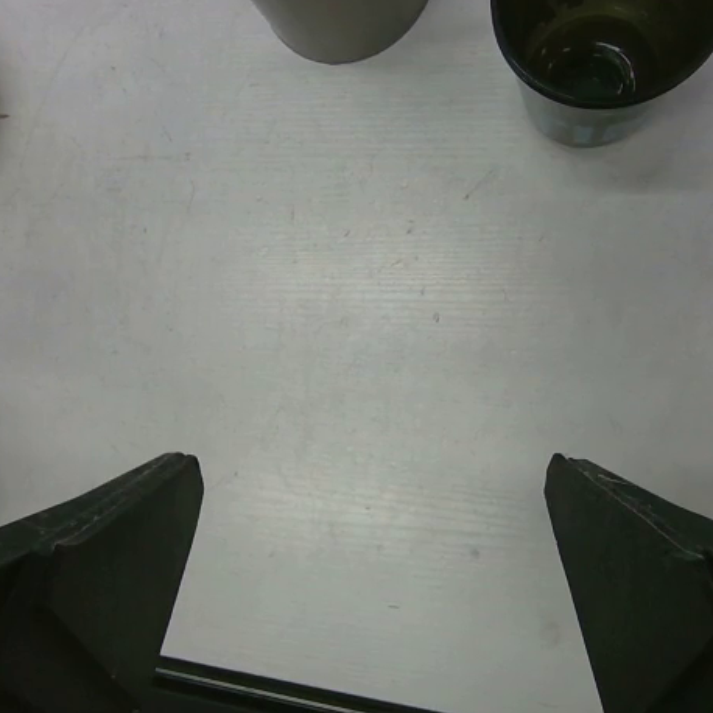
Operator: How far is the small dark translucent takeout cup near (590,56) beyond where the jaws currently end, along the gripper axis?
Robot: About 23.2 centimetres.
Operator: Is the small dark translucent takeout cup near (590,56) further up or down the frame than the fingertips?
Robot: Up.
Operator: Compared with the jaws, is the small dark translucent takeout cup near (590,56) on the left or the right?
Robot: Right.
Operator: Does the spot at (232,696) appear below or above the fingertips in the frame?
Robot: Below.
